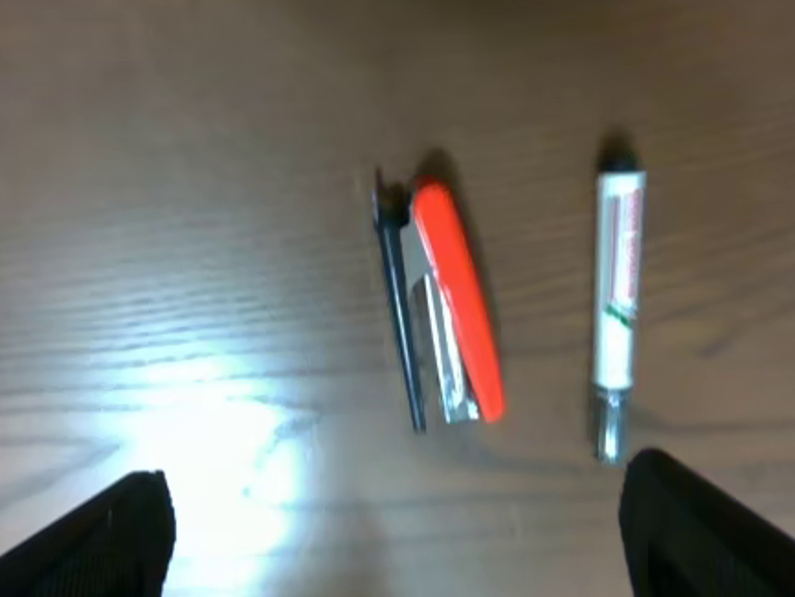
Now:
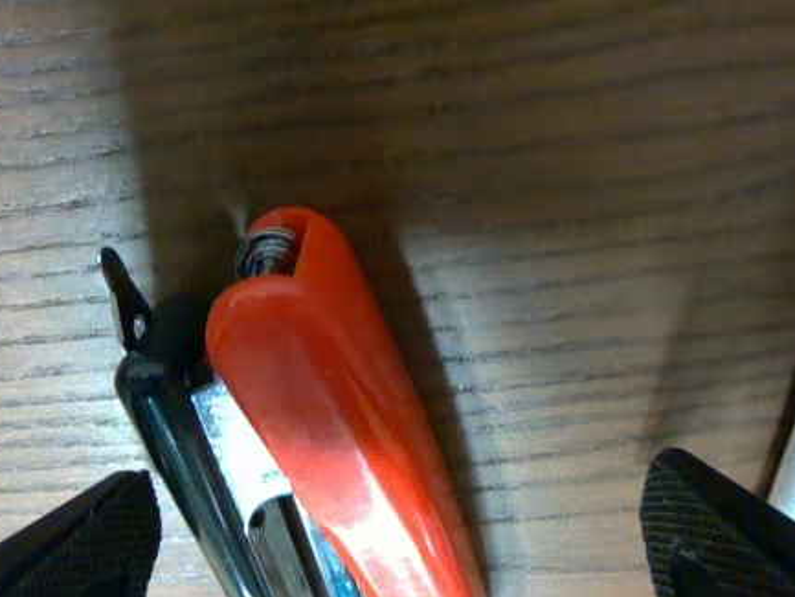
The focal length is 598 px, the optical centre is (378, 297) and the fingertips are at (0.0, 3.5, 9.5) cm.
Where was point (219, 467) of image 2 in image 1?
[404, 268]
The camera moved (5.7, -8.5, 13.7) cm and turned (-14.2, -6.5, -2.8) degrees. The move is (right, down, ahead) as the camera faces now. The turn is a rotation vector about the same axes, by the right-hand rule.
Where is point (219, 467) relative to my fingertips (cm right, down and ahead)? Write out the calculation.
Match in image 1: (404, 268)
Lens distortion: small
Corrected for the turn = (404, 268) rotated by (14.2, 6.5, 2.8) degrees = (481, 116)
Parallax in y = 116 − 467 = -351 px
Pixels from centre = 116 − 297 = -181 px
Depth = (focal length × move down − pixels from centre × move ahead) ÷ parallax = (598 × (-8.5) − (-181) × 13.7) ÷ (-351) = (-5083 − (-2479.7)) ÷ (-351) = -2603.3 ÷ (-351) = 7.4 cm
Right of the camera = (x − centre x) × depth ÷ focal length = (219 − 378) × 7.4 ÷ 598 = -2.0 cm
Down from the camera = (y − centre y) × depth ÷ focal length = (467 − 297) × 7.4 ÷ 598 = 2.1 cm
From the fingertips = (right, down, depth) − fingertips = (-2.0, 2.1, 7.4) − (0.0, 3.5, 9.5) = (-2.0, -1.4, -2.1) cm
If I closed now, would that point be between the fingertips? no
